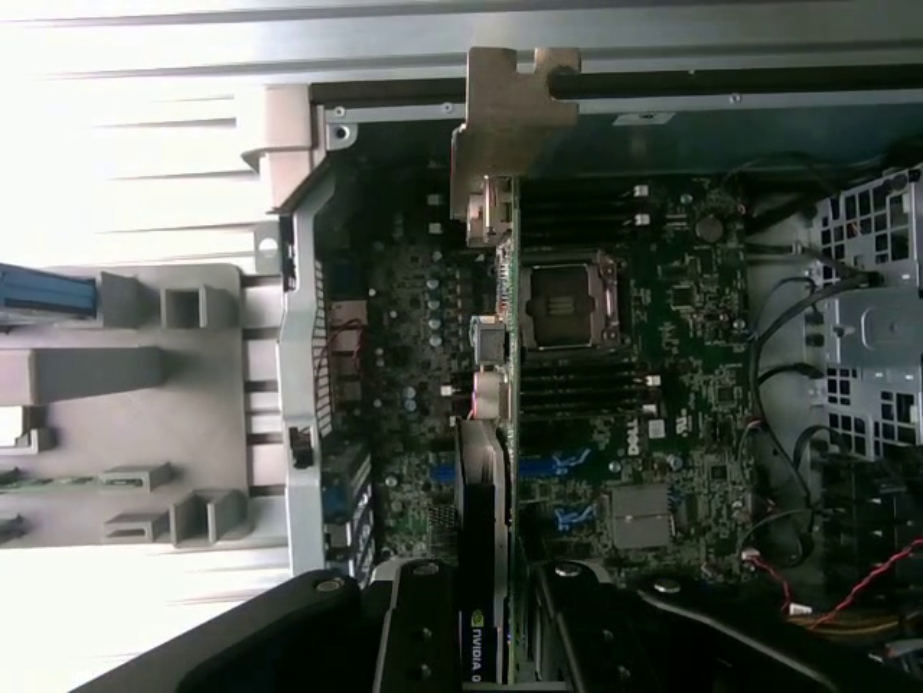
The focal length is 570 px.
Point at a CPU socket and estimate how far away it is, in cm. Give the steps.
Position in the image: (568, 289)
Endpoints: (567, 254), (571, 350)
Apparent size = √((571 − 567)² + (350 − 254)²) = 96 px
Physical size ≈ 7.1 cm
Depth = focal length × physical size / apparent size = 570 × 7.1 / 96 = 42.2 cm
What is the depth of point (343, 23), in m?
0.430
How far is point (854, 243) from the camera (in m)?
0.398
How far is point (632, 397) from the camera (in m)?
0.416
